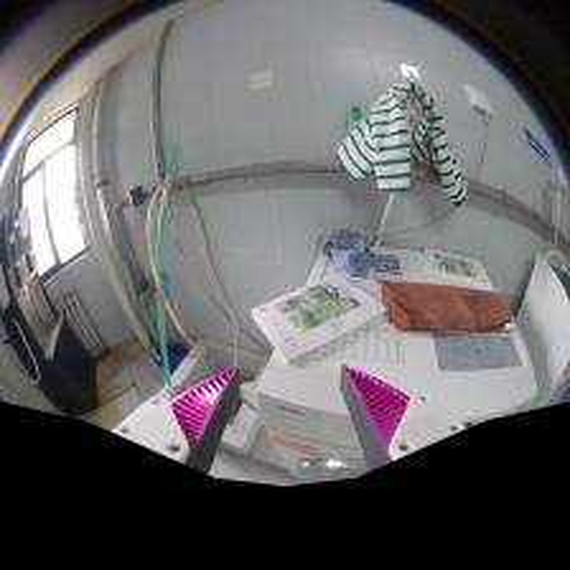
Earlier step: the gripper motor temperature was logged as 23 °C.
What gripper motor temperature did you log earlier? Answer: I logged a gripper motor temperature of 23 °C.
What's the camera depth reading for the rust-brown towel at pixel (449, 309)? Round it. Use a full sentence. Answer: The estimated depth of the rust-brown towel at pixel (449, 309) from the camera is 39 cm.
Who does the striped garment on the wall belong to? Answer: I can't tell from the photo who owns it.
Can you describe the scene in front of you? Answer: I see a utility-style room with pale grey wall panels, and pipes and hoses running along the wall. Ahead of my gripper is a white surface holding a folded cloth, a crumpled cloth and a flat box with a printed picture. A garment hangs on the wall above, and there is a window on the left.
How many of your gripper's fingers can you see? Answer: Two fingers.
